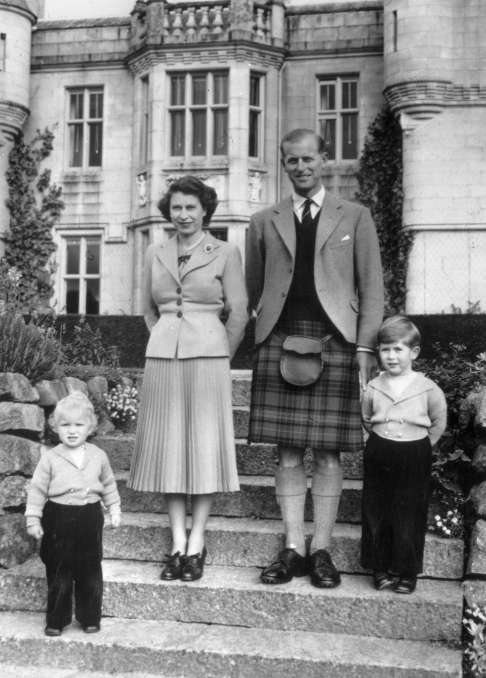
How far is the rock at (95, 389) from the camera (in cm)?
595.7
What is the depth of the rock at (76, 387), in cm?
547.7
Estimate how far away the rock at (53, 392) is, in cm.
495.3
